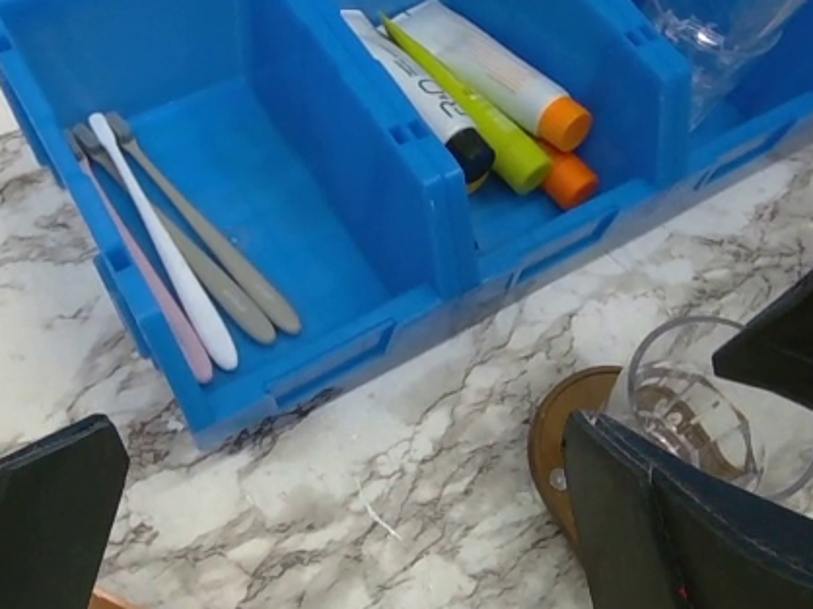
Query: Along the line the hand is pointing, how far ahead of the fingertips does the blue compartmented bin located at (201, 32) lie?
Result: 35 centimeters
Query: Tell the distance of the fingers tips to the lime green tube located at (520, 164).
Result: 34 centimeters
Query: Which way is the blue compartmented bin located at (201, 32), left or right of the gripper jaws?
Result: Left
